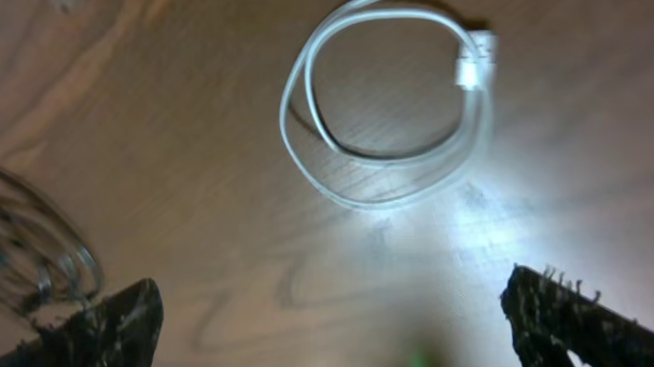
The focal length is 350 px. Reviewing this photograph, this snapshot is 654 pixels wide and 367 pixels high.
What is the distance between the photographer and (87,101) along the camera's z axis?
9.32 inches

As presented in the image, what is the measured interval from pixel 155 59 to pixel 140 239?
0.529 feet

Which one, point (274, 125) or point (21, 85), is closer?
point (274, 125)

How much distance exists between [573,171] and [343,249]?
146 mm

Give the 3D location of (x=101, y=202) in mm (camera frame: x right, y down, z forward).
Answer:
(-186, 16, 285)

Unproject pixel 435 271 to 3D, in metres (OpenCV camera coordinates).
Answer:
(0.075, 0.061, 0.241)

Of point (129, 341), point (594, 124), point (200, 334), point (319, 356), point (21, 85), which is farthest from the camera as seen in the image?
point (200, 334)

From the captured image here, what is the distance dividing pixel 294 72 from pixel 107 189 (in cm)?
19.0

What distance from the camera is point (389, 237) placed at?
0.770 ft

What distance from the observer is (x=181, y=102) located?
8.67 inches

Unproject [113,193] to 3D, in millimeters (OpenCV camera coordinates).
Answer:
(-170, 8, 276)

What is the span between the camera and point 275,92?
20.2 centimetres

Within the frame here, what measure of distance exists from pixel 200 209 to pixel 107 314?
194mm

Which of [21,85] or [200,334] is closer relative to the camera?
[21,85]

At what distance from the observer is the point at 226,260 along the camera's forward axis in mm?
285

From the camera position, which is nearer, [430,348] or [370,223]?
[370,223]

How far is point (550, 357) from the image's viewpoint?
0.074 metres

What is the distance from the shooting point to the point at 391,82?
0.184 m

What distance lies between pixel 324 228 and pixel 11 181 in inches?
11.01

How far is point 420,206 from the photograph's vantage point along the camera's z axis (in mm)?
217

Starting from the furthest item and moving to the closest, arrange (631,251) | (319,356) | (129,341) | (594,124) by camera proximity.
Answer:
(319,356) → (631,251) → (594,124) → (129,341)

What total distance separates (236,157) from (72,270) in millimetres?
249

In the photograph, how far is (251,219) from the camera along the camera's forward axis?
25.6cm
